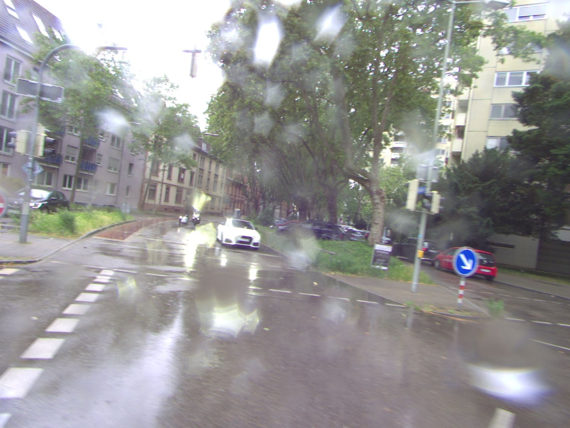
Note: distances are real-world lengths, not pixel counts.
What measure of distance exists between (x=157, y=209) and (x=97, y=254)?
44.8m

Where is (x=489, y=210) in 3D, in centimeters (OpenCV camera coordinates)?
(1481, -22, 2602)

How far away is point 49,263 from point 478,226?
86.4 feet

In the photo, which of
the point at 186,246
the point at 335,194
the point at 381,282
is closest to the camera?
the point at 381,282

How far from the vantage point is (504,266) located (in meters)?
29.5

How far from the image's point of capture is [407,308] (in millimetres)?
8340

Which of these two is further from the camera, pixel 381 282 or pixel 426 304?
pixel 381 282

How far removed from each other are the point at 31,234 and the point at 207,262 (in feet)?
15.6

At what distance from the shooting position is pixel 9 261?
6831 millimetres

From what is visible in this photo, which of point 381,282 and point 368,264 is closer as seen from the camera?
point 381,282

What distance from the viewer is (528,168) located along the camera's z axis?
23.8m

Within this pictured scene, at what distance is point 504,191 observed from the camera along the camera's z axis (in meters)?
25.7

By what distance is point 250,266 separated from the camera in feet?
36.9

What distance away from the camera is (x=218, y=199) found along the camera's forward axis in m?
76.1

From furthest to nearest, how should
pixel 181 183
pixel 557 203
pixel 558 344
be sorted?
pixel 181 183 > pixel 557 203 > pixel 558 344

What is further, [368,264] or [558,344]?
[368,264]

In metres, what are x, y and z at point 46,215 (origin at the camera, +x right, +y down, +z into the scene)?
(-5.08, 0.03, 7.32)

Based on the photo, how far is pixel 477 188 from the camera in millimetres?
26226

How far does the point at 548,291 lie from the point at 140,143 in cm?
3769

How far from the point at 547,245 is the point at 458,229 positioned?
1148cm

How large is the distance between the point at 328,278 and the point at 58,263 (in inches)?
327

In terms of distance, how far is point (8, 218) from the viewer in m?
6.92

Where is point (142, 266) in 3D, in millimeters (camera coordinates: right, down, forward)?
(-3565, 1260, 8624)
